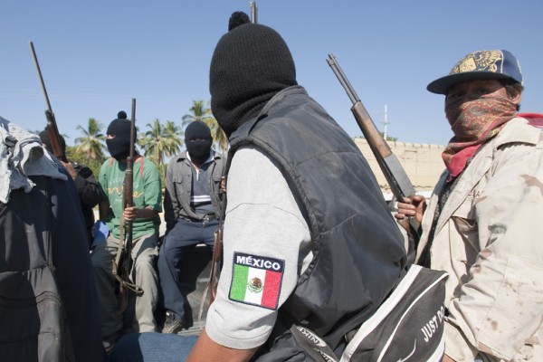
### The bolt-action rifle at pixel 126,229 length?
about 1.04 metres

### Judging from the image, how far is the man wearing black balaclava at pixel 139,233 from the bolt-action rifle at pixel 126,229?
about 0.14 metres

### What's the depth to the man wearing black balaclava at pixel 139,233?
about 2.82 metres

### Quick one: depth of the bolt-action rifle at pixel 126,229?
about 2.69 metres

